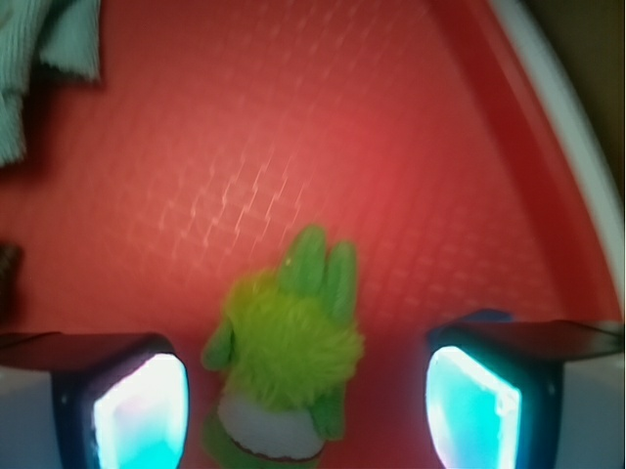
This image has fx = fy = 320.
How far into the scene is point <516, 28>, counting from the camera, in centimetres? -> Roughly 14.2 centimetres from the viewpoint.
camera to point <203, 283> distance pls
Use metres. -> It's 0.111 metres away.
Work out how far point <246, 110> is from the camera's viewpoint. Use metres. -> Point <246, 110> sits about 0.116 metres away.
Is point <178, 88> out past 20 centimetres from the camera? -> No.
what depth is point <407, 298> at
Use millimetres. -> About 121 millimetres from the camera.
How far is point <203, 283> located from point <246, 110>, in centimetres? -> Best guess: 6.4 centimetres.
